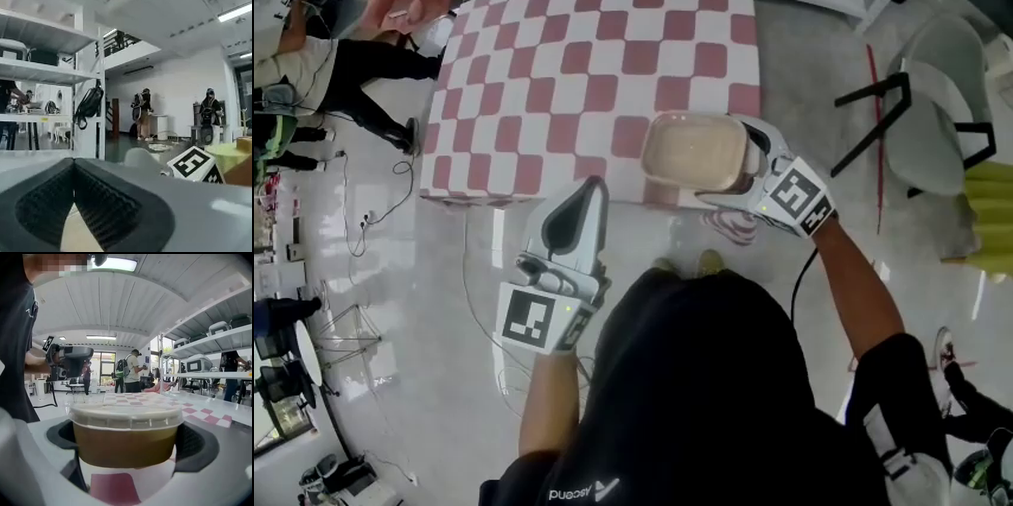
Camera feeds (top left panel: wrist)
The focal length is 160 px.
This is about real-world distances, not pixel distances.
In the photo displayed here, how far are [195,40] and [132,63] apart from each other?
2250 millimetres

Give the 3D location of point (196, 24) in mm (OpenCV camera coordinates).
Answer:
(1782, -2175, 3195)

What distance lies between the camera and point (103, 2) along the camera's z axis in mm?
2165

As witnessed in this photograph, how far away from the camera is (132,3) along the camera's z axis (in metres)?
2.29

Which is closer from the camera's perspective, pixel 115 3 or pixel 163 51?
pixel 115 3

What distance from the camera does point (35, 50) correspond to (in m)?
1.13

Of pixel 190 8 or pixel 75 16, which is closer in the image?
pixel 75 16

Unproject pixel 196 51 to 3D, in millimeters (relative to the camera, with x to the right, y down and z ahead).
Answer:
(2306, -2146, 4595)

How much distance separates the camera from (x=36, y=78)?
144.5cm

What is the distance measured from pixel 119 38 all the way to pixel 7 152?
5.41 metres

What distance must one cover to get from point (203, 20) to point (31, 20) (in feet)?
11.76

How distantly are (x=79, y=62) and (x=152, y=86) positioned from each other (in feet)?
13.10

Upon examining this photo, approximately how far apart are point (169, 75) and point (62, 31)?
4532 mm

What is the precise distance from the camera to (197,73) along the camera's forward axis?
4.72 metres

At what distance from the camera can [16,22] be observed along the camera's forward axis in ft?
3.04

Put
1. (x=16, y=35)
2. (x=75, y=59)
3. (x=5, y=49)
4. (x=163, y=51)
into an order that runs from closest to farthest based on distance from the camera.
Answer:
(x=5, y=49) < (x=16, y=35) < (x=75, y=59) < (x=163, y=51)

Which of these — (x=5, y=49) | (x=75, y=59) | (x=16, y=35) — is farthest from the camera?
(x=75, y=59)

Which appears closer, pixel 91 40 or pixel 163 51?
pixel 91 40

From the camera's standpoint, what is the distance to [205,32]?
3.51 metres

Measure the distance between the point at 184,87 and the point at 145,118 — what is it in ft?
5.19

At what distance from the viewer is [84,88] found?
1910 millimetres

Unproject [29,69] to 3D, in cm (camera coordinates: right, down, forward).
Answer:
(-79.1, -44.8, 107.1)

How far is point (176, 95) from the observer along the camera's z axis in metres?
5.20
